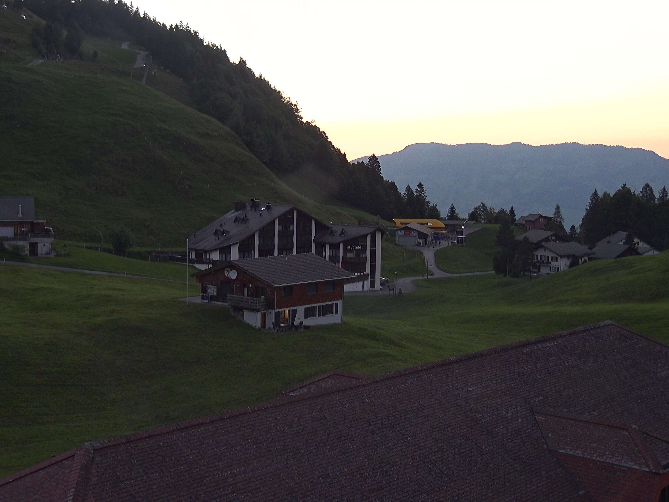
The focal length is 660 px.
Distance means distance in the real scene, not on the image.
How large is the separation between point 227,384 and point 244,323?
38.8ft

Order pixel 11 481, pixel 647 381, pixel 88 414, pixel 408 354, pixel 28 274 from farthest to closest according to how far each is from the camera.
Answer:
1. pixel 28 274
2. pixel 408 354
3. pixel 88 414
4. pixel 647 381
5. pixel 11 481

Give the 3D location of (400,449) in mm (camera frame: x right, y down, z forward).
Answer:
(1668, 4999, 16685)

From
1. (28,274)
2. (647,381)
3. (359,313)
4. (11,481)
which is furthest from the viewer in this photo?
(359,313)

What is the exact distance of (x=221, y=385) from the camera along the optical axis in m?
38.6

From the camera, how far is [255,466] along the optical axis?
14.9m

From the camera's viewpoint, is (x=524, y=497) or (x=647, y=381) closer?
(x=524, y=497)

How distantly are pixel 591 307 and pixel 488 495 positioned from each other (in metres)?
53.2

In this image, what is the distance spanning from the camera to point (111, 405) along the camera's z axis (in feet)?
116

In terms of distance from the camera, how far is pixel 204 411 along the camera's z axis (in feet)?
114

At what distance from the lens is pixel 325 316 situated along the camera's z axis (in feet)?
177

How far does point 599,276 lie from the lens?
7988 cm

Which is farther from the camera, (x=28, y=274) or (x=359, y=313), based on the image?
(x=359, y=313)

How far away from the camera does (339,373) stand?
2613cm

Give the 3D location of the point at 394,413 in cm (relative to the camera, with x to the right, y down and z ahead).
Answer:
(160, 437, 1779)

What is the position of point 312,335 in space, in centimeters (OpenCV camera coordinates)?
(-168, 628, 4933)

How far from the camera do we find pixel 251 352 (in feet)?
146

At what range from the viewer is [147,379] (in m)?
39.1

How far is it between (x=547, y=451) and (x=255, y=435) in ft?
27.4

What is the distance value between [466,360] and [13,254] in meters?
63.7

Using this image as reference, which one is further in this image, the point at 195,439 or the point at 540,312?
the point at 540,312

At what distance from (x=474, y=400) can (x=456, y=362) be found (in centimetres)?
162

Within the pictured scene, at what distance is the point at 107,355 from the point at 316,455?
2893 centimetres
